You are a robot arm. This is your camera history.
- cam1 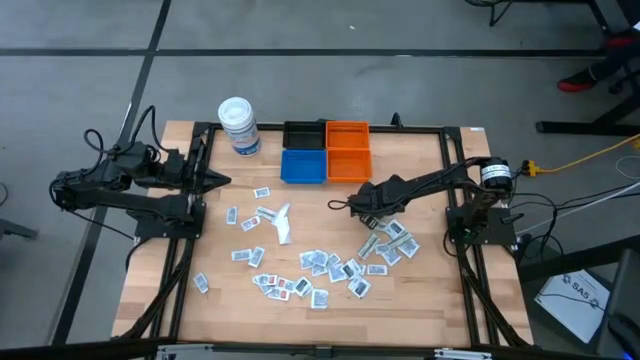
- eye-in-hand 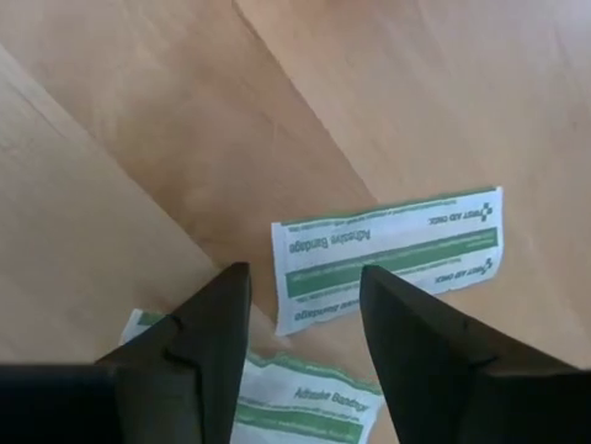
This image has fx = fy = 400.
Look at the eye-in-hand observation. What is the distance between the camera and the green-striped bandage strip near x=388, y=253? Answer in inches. 4.8 inches
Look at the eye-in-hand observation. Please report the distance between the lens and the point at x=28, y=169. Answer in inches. 3.1 inches
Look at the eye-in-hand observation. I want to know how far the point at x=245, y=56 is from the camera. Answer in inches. 3.7 inches
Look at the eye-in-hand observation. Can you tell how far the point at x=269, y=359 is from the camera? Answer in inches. 4.3 inches
